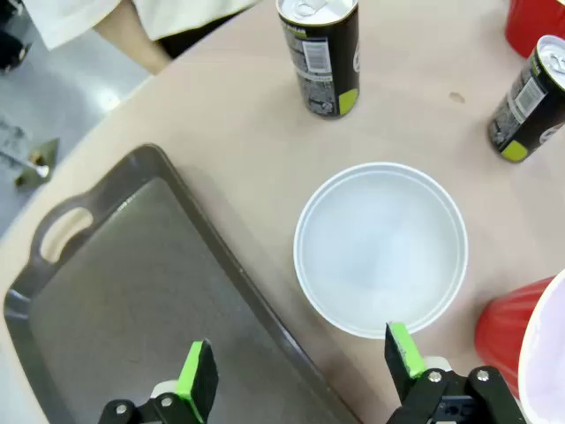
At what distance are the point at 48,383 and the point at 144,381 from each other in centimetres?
12.1

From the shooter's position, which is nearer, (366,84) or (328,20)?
(328,20)

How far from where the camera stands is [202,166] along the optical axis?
268 millimetres

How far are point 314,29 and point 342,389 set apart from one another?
9.49 inches

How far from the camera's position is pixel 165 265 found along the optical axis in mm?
238

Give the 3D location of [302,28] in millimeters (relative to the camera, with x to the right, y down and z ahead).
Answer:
(16, -118, 174)

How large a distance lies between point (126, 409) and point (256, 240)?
0.569 feet

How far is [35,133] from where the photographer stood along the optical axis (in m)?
1.277

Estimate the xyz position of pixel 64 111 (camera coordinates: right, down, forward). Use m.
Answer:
(-1.046, -0.531, 1.289)

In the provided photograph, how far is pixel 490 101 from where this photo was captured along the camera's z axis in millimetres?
241

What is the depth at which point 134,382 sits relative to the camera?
0.715 feet

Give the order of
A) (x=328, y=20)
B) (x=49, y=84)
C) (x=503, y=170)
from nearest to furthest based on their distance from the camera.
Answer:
(x=328, y=20) → (x=503, y=170) → (x=49, y=84)

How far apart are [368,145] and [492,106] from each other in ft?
0.442

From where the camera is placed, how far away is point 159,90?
0.968ft

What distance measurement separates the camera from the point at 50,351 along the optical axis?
23.0cm

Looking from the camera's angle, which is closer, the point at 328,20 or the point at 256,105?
the point at 328,20

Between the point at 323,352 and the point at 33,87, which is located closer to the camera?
the point at 323,352

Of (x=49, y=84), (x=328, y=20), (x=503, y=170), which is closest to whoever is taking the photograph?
(x=328, y=20)

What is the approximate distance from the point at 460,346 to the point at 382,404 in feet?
0.232

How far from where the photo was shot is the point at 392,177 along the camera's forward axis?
0.635 feet

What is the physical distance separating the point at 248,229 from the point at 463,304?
0.177 metres

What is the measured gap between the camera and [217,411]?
0.684 ft

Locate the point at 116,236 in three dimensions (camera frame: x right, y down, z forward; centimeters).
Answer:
(-13.4, 1.5, 24.9)
